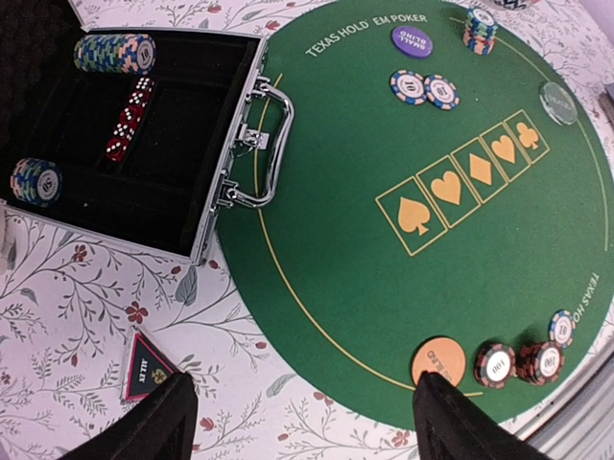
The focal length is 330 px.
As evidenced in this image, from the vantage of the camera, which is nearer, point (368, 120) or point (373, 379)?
point (373, 379)

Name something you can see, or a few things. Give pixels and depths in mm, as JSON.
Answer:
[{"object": "open metal case", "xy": [206, 206], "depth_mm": 219}, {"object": "orange disc", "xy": [439, 359], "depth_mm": 233}]

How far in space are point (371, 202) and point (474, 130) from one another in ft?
0.456

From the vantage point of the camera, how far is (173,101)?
261mm

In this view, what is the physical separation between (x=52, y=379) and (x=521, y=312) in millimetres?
432

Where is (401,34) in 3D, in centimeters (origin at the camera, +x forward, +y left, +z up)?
(30.1, -10.5, 20.6)

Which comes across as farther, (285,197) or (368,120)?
(368,120)

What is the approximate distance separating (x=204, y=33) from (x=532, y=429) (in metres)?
0.504

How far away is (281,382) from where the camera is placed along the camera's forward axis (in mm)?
228

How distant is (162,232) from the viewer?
22.7 centimetres

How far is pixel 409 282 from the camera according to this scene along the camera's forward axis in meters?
0.249

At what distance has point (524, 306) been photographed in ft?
0.824

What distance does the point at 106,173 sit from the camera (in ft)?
0.764

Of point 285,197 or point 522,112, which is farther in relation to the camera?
point 522,112

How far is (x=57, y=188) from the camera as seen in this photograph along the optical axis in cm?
23.2

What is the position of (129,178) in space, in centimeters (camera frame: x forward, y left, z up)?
(23.2, 13.8, 3.7)

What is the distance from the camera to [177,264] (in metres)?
0.242

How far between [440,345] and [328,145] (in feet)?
0.624
